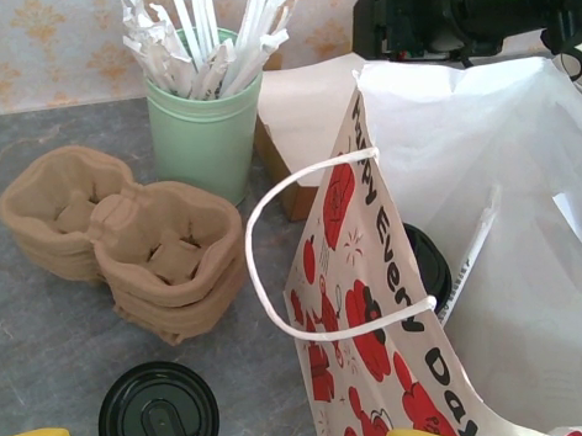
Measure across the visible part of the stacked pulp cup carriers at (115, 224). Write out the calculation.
True size ~ 22.2 cm
Endpoints: (22, 172), (235, 293)
Size in pixels = sqrt((235 - 22)**2 + (293 - 172)**2) = 245 px
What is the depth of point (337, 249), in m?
0.295
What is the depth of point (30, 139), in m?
0.583
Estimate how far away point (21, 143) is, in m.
0.579
